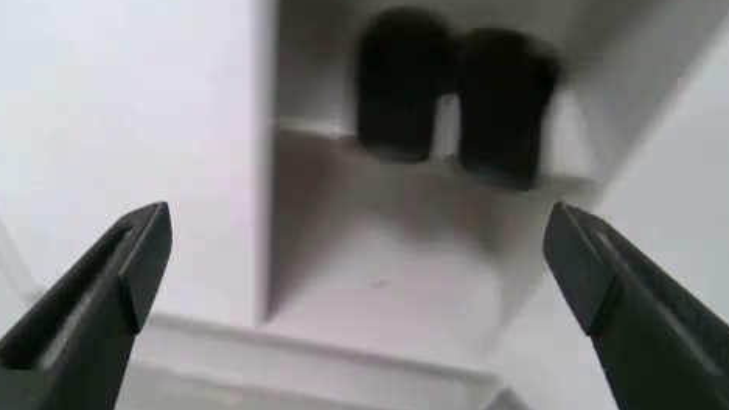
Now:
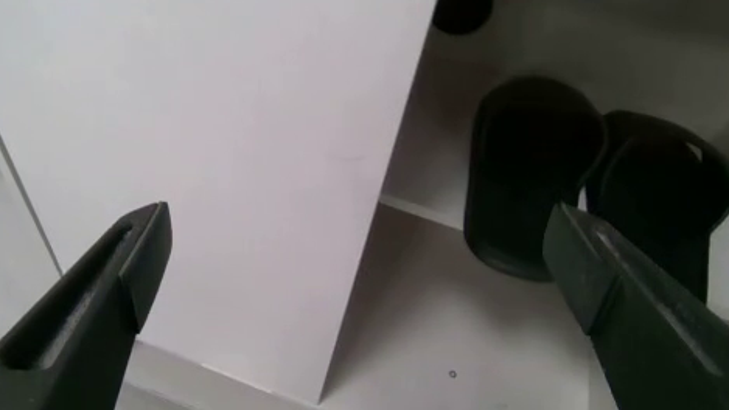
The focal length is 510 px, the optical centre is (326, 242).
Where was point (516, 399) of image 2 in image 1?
[436, 296]
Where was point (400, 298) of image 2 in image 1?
[325, 230]
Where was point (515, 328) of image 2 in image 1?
[428, 239]
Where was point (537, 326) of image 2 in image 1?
[447, 234]
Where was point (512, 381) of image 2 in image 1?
[431, 281]
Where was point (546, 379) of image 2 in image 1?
[460, 275]
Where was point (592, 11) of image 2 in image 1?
out of view
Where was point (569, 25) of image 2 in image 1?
out of view
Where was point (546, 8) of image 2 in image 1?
out of view
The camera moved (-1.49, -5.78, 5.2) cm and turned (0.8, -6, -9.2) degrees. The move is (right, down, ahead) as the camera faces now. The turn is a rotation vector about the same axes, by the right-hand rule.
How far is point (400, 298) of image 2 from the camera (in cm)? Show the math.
Same point in image 1: (325, 230)
Lens distortion: small
Corrected for the turn = (325, 230) rotated by (-0.8, 6, 9.2) degrees = (380, 241)
Parallax in y = 241 - 298 = -57 px
Pixels from centre = 241 - 242 = -1 px
Depth = (focal length · move down - pixels from centre · move ahead) / parallax = (510 · (-5.78) - (-1) · 5.2) / (-57) = (-2947.8 - (-5.2)) / (-57) = -2942.6 / (-57) = 51.6 cm
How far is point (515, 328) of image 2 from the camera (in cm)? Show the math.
Same point in image 1: (428, 239)
Lens distortion: small
Corrected for the turn = (428, 239) rotated by (-0.8, 6, 9.2) degrees = (483, 267)
Parallax in y = 267 - 328 = -61 px
Pixels from centre = 267 - 242 = 25 px
Depth = (focal length · move down - pixels from centre · move ahead) / parallax = (510 · (-5.78) - 25 · 5.2) / (-61) = (-2947.8 - 130) / (-61) = -3077.8 / (-61) = 50.5 cm
